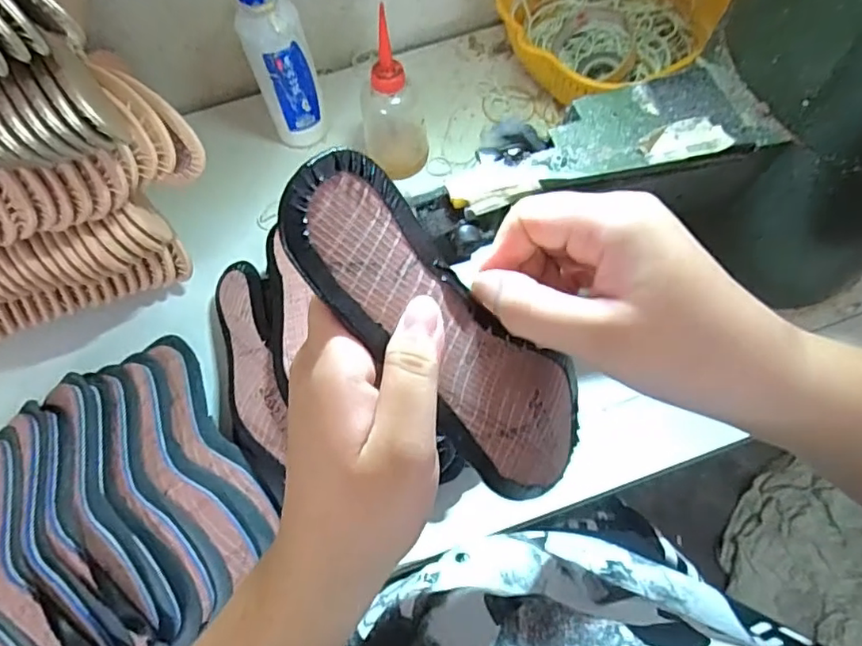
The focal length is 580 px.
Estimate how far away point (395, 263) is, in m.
0.243
